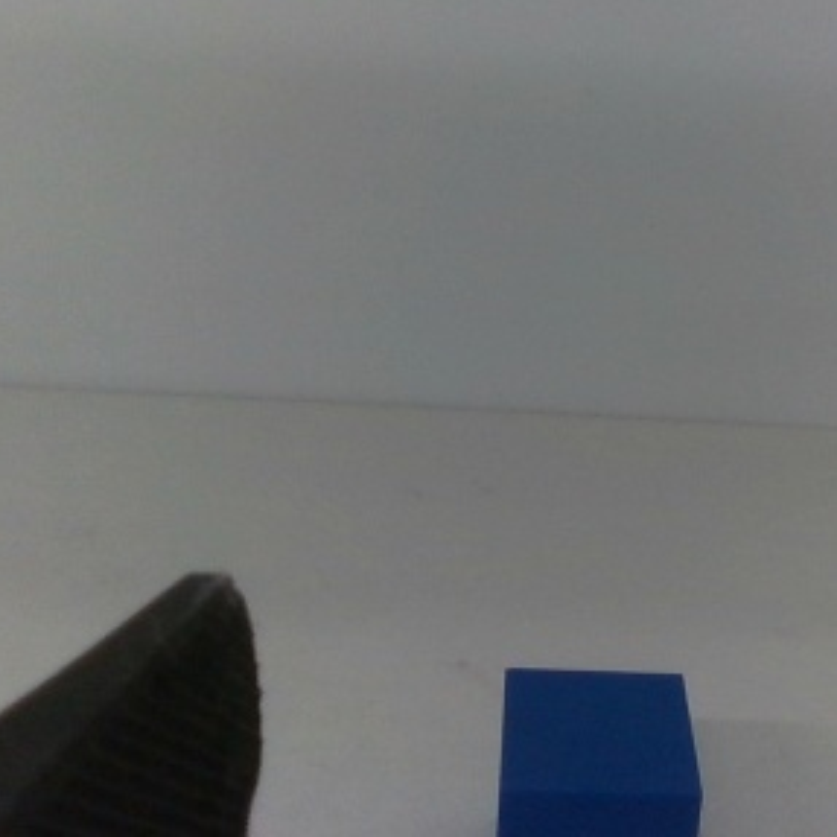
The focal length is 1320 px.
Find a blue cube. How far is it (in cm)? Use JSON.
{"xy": [596, 750], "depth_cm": 33.9}
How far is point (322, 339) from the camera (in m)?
0.662
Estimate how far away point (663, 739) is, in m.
0.346
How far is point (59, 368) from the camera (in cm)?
66.1
